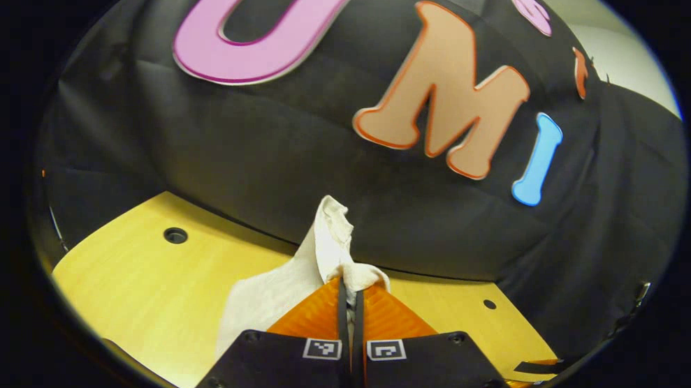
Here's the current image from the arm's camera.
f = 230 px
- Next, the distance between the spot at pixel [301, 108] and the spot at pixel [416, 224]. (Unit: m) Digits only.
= 0.309
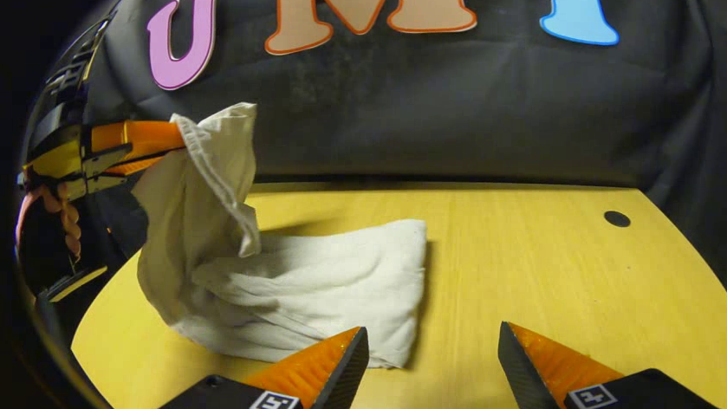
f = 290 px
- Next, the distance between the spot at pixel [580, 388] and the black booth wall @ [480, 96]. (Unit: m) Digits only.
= 0.455
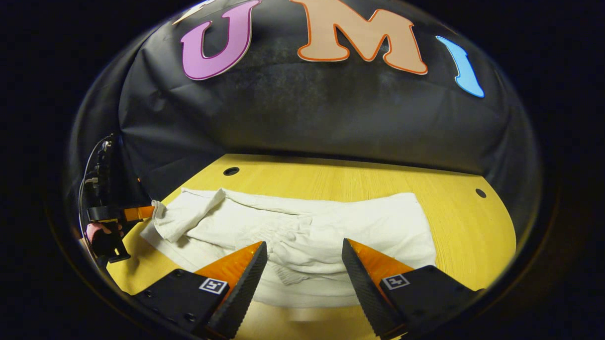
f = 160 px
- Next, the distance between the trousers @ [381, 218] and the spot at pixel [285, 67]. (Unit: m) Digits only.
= 0.414
